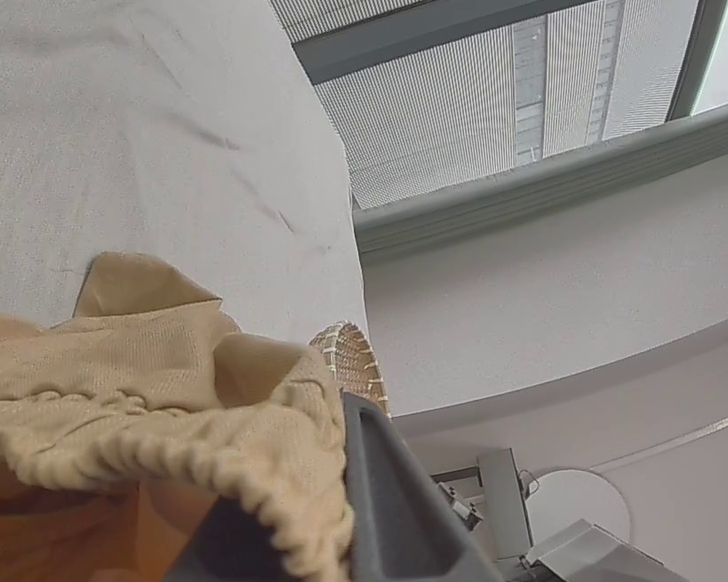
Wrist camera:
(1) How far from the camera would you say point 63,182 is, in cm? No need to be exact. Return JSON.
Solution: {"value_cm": 29}
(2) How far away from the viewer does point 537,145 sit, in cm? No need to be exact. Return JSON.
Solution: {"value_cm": 189}
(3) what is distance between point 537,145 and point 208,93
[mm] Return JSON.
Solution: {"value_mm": 1694}
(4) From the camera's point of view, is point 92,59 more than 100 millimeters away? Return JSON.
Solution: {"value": true}
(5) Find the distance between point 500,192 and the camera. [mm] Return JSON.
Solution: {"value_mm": 1911}
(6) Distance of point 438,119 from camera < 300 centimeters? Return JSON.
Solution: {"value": true}
